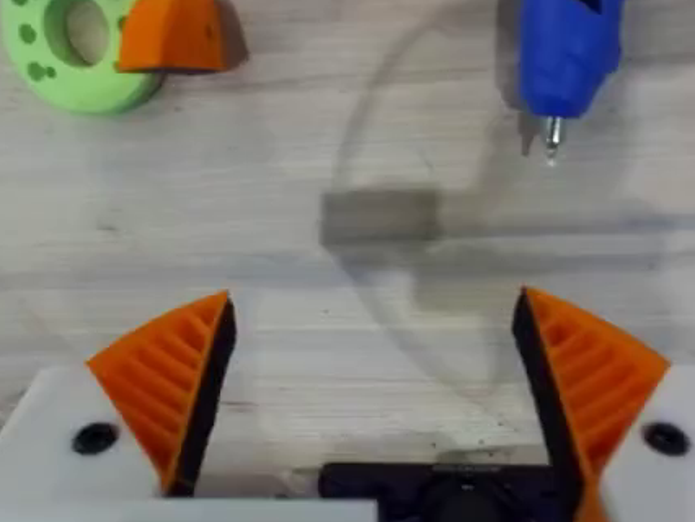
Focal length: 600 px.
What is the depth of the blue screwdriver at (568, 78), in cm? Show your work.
Real size ≈ 4.1 cm
Edges: (516, 77), (605, 79)
Apparent size = sqrt((605 - 516)^2 + (79 - 77)^2) = 89 px
Depth = focal length * real size / apparent size = 600 * 4.1 / 89 = 27.6 cm
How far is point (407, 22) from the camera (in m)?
0.32
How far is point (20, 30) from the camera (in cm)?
32.4
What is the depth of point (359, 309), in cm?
37.2
